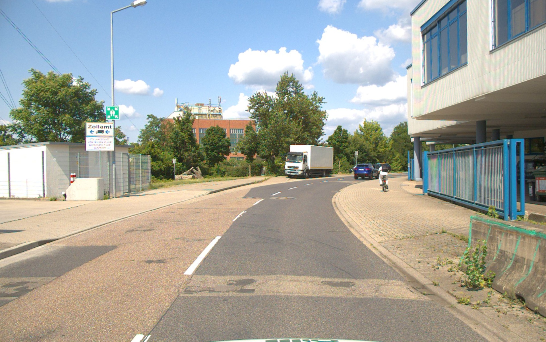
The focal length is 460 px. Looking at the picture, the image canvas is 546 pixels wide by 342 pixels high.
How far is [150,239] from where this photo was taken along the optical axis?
10.1 metres

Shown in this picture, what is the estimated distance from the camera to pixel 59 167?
23478 mm

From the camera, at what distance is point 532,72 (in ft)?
53.1

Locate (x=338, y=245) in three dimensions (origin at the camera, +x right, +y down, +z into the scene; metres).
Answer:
(1.25, 1.50, 9.39)

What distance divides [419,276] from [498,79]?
1418 cm

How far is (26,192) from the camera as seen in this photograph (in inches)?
929

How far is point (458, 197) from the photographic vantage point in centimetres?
1744

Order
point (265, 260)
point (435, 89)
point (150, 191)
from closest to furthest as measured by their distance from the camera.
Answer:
point (265, 260), point (435, 89), point (150, 191)

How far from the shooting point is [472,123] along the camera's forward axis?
34851mm

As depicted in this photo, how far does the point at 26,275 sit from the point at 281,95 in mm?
50261

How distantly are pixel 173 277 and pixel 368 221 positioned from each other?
7836 mm

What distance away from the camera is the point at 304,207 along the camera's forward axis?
18.1 metres

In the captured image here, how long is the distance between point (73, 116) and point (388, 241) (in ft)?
138

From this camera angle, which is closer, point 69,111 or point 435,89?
point 435,89

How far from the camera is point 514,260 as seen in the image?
5975 mm

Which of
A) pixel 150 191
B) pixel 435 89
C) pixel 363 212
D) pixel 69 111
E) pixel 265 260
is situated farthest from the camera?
pixel 69 111

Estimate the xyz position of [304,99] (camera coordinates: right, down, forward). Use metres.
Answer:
(3.25, -8.04, 56.10)

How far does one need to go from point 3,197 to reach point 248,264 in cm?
2211

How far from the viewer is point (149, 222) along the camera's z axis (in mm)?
13391

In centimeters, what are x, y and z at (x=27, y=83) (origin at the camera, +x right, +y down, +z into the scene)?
(-2375, -769, 4356)

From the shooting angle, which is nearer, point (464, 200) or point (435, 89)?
point (464, 200)

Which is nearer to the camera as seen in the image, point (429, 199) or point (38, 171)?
point (429, 199)

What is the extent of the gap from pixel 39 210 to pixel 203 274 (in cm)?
1199
